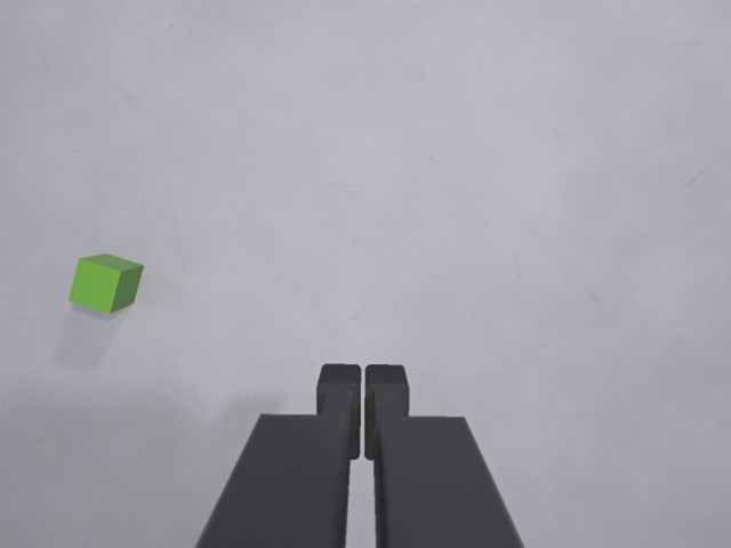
Compute the depth of the spot at pixel column 556, row 25 in camera coordinates. Measure in metres.
Answer:
about 0.306 m
If I'm looking through this camera, how far away is the spot at pixel column 7, row 112 in metres?
Answer:
about 0.312 m
How far away does the block at pixel column 105, row 282 sit from the point where this was shot in metres?
Answer:
about 0.294 m
Could you work out the distance between the block at pixel column 105, row 282 and the spot at pixel column 424, row 247 in metres?
Answer:
about 0.178 m
What is the depth value of the spot at pixel column 424, row 247 in metres?
Answer:
about 0.322 m
